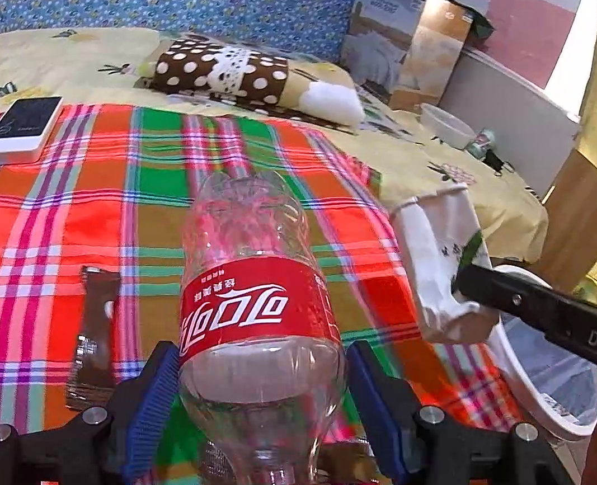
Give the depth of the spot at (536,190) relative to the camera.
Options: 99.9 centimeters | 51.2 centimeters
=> 99.9 centimeters
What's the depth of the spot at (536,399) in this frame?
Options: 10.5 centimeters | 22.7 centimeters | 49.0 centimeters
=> 22.7 centimeters
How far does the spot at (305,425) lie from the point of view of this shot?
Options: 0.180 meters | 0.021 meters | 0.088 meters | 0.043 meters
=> 0.088 meters
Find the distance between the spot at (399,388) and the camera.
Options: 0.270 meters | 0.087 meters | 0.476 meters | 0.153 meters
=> 0.087 meters
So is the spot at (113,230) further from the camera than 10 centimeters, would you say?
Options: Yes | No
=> Yes
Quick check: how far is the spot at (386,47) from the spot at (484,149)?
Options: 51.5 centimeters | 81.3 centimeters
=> 51.5 centimeters
